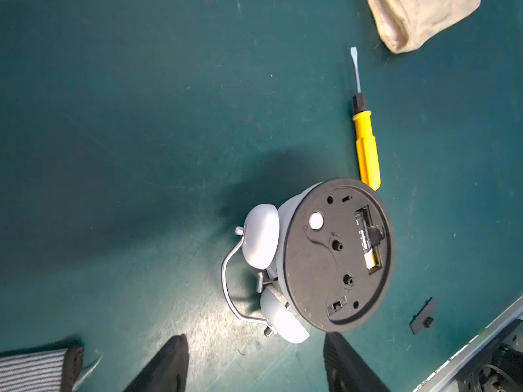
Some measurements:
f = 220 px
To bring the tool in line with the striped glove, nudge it left.
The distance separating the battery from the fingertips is 130mm.
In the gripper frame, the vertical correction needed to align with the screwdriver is 39mm up.
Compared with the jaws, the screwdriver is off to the right.
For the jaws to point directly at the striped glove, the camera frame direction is down.
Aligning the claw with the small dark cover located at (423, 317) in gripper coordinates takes 223mm right and 165mm down.
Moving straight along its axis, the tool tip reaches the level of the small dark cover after 140mm.
